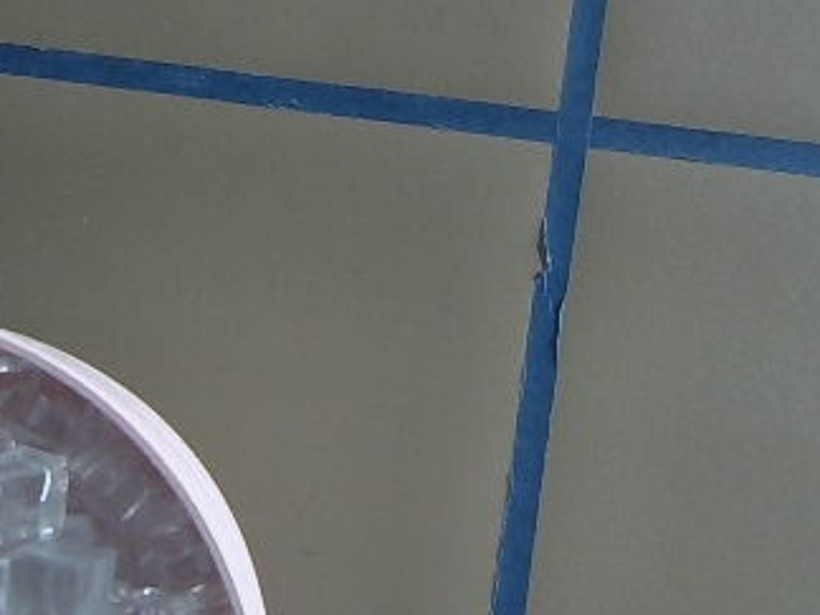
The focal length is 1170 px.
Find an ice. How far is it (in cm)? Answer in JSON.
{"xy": [18, 497], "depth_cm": 31.7}
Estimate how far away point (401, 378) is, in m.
0.36
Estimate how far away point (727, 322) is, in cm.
35.5
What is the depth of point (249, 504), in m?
0.36
